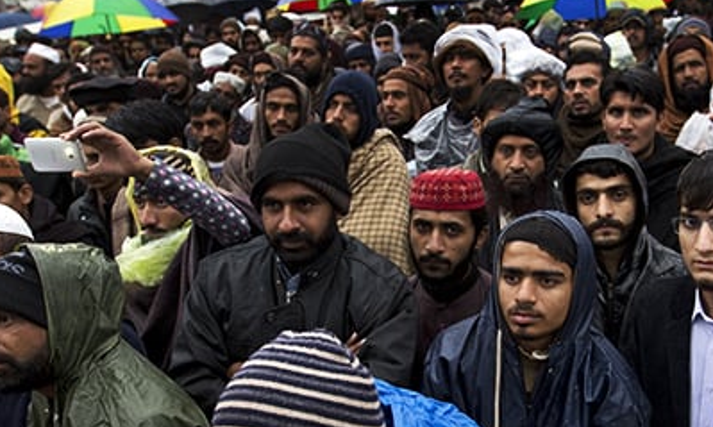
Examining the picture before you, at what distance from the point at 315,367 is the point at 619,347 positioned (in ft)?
5.19

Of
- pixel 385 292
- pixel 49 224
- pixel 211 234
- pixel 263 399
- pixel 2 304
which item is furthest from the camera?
pixel 49 224

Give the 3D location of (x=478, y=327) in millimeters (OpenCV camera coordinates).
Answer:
(409, 383, 2355)

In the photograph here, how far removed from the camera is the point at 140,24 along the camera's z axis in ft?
36.1

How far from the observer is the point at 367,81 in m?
4.58

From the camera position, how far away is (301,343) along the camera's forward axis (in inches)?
56.0

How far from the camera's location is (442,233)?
9.92ft

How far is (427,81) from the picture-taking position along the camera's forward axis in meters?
6.61

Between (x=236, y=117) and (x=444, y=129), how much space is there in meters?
2.56

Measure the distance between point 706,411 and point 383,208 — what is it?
6.85 feet

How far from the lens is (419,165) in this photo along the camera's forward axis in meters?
5.27

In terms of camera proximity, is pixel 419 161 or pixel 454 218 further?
pixel 419 161

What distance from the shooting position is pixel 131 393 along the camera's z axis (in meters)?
2.14

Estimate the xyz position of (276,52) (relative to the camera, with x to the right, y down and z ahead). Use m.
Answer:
(-1.08, -2.21, 10.50)

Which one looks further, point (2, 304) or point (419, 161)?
point (419, 161)

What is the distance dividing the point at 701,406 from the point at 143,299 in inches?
101

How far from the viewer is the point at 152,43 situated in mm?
16532

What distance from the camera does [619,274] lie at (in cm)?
288

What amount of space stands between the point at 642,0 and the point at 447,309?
7.11m

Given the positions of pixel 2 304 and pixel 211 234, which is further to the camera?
pixel 211 234

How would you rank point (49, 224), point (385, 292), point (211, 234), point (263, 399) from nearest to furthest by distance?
point (263, 399), point (385, 292), point (211, 234), point (49, 224)

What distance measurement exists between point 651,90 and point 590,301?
7.43 feet

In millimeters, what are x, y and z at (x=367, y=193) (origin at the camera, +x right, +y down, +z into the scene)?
(70, -101, 4057)
